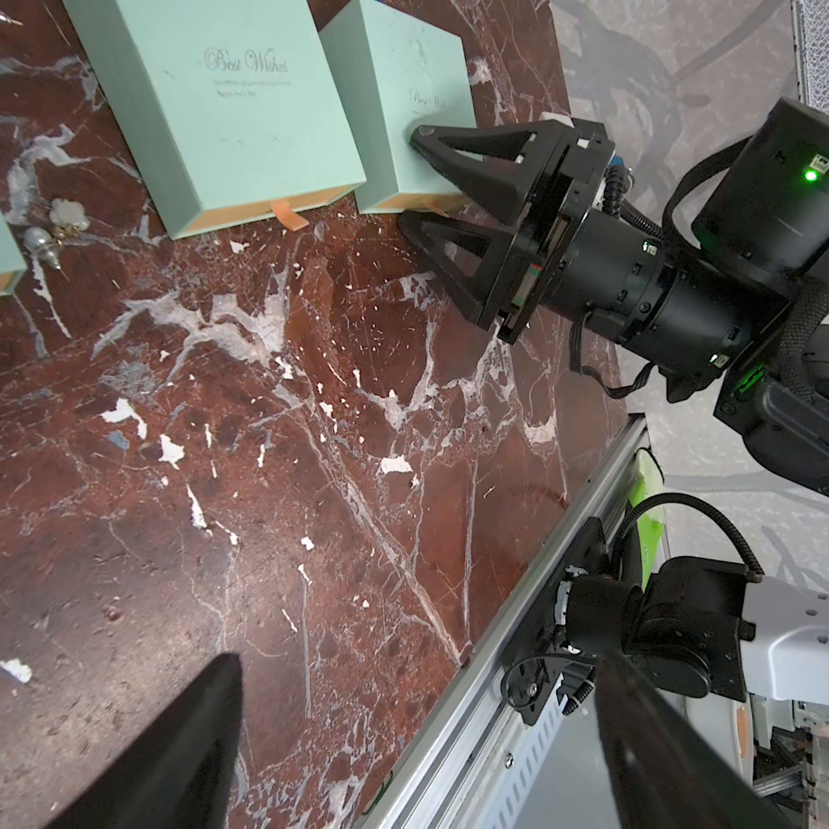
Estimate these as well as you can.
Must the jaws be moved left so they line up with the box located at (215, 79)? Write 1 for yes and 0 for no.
1
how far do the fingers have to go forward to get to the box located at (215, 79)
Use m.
0.153m.
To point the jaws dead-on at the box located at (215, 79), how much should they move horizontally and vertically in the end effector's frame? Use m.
Left 0.078m, up 0.115m.
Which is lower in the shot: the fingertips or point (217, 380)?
The fingertips.
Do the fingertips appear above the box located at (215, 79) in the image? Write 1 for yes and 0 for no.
0.
